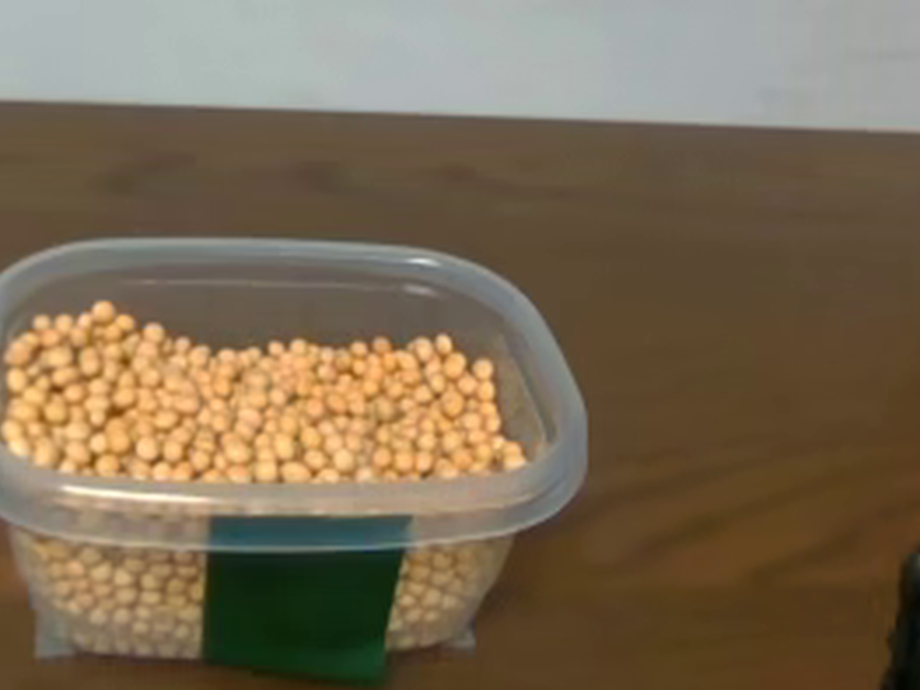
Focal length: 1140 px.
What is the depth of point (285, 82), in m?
0.616
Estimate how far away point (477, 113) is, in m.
0.639
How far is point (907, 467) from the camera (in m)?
0.396
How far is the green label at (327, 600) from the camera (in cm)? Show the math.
Actual span ≈ 4.5 cm
Edge pixels: (208, 600), (393, 600)
Span in the image = 393 − 208 = 185 px
Depth = focal length × actual span ÷ span in the image = 1140 × 4.5 ÷ 185 = 27.7 cm
